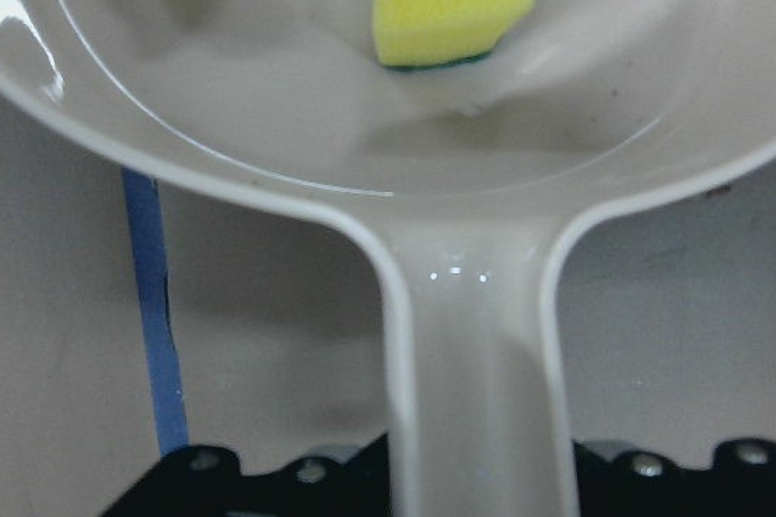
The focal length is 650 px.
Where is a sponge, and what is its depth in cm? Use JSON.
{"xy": [455, 3], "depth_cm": 17.0}
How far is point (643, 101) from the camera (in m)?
0.184
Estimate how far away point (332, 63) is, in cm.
18.6
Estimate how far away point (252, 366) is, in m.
0.213
